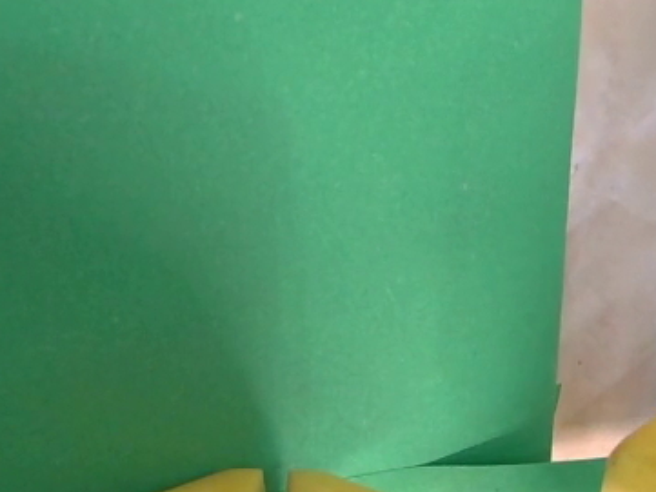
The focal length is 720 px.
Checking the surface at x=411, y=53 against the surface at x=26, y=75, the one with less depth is the surface at x=26, y=75.
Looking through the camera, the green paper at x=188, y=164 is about 7.4 cm away.
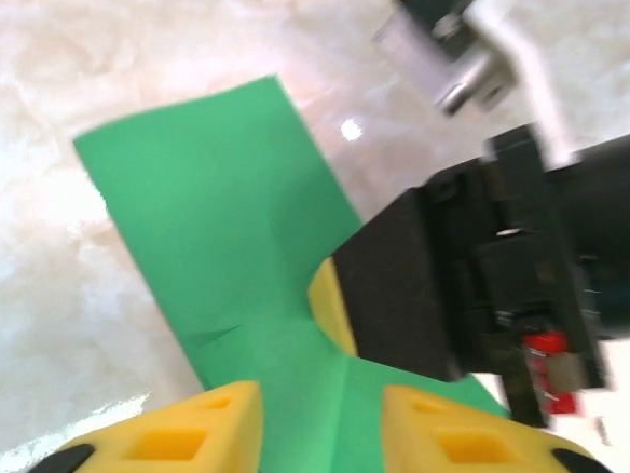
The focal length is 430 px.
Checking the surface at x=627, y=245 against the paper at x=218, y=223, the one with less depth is the surface at x=627, y=245.
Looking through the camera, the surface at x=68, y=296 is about 15.7 cm away.
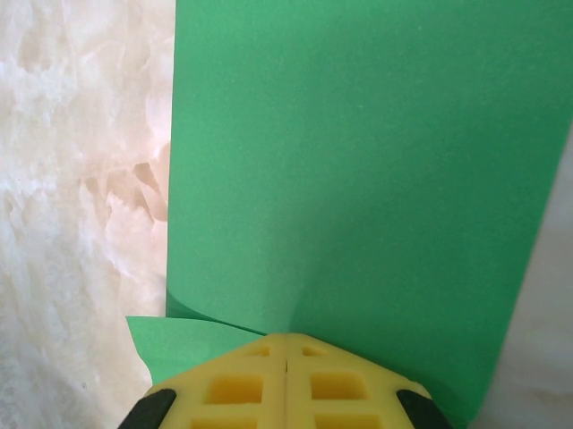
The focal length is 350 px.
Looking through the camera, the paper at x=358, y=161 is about 7.6 cm away.
